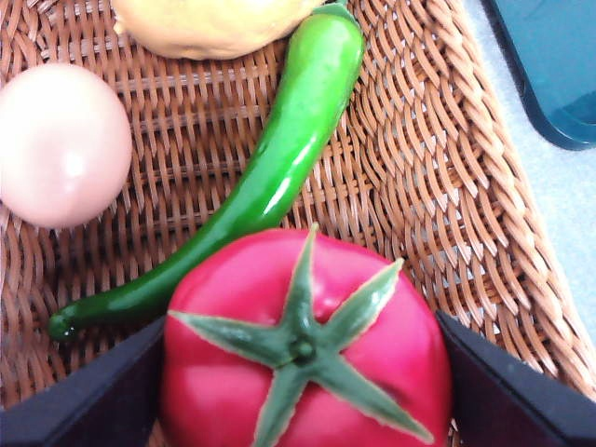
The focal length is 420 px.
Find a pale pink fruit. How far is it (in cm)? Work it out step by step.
Position in the image: (60, 143)
Endpoints: (65, 63), (65, 226)
Apparent span = 226 − 63 = 163 px
True span ≈ 5.5 cm
Distance = focal length × true span ÷ apparent span = 420 × 5.5 ÷ 163 = 14.2 cm
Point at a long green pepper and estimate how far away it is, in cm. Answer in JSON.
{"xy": [290, 158], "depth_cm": 15.5}
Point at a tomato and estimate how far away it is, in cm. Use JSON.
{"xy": [302, 345], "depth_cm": 9.3}
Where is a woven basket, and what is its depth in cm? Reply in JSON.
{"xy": [419, 186], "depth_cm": 16.7}
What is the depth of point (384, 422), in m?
0.090
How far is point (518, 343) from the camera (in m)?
0.138
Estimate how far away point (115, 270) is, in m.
0.166
